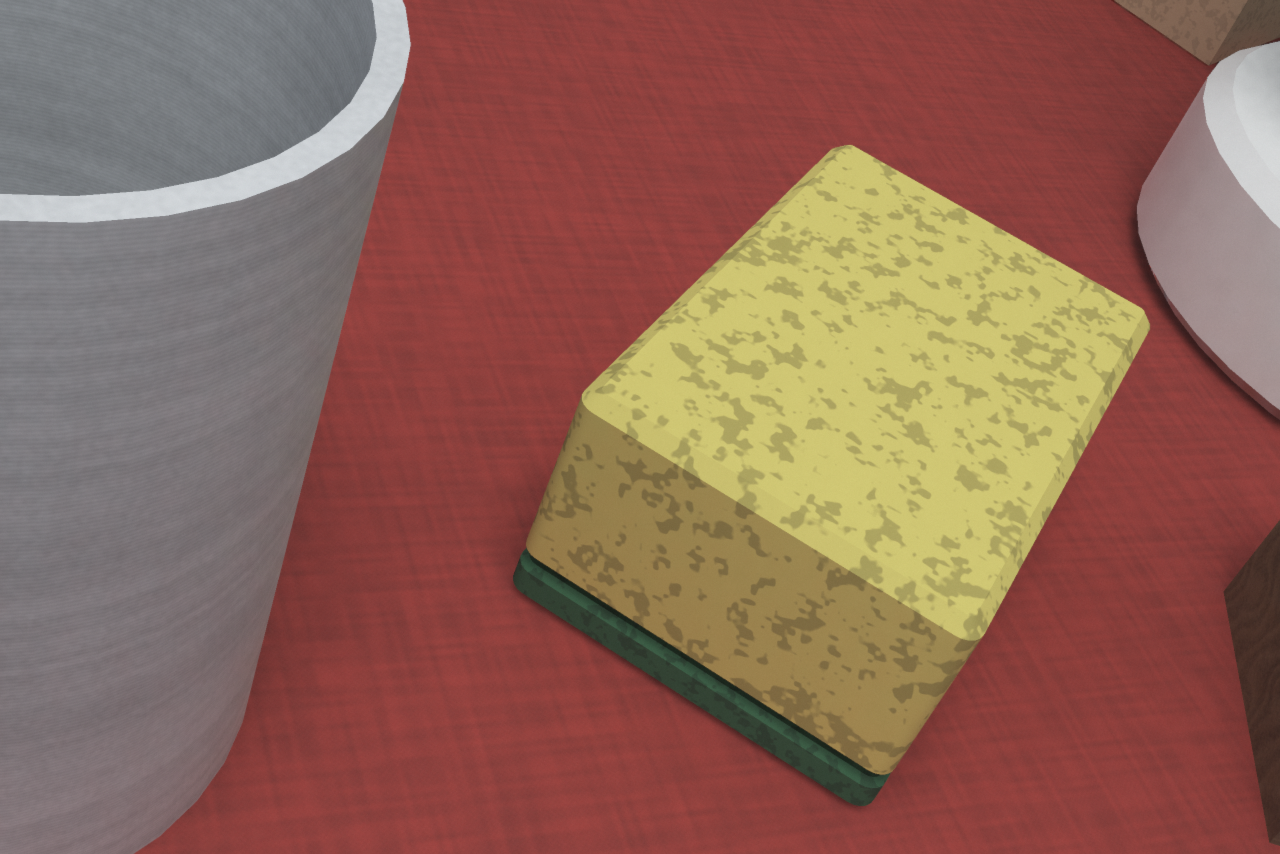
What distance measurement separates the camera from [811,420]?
22.2cm

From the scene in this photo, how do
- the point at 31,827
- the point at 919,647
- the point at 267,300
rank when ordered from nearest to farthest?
the point at 267,300 → the point at 31,827 → the point at 919,647

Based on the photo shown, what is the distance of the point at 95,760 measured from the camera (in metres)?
0.173

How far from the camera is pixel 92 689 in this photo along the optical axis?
0.538 feet

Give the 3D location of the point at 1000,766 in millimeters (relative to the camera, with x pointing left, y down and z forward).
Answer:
(-49, 46, 240)

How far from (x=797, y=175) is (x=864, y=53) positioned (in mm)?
59

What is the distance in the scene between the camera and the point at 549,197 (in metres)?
0.306

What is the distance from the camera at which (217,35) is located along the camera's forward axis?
7.14 inches

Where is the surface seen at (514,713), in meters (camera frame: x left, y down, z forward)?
(0.016, 0.036, 0.222)

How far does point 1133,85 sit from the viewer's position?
1.345 ft

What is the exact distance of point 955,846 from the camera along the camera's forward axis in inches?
8.97

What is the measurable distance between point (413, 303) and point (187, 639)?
112 millimetres

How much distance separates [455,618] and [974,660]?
77mm

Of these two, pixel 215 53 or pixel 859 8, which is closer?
pixel 215 53

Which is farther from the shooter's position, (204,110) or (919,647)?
(919,647)

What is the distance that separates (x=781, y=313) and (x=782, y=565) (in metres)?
0.041

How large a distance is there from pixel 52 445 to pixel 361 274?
5.46 inches

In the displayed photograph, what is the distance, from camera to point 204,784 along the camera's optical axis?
0.199 metres

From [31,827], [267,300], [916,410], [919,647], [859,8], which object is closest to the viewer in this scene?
[267,300]

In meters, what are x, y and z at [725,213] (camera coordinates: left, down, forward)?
(-0.015, -0.039, 0.319)

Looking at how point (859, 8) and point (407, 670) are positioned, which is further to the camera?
point (859, 8)

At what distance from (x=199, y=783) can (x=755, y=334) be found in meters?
0.090

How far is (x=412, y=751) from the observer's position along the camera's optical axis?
0.213 metres
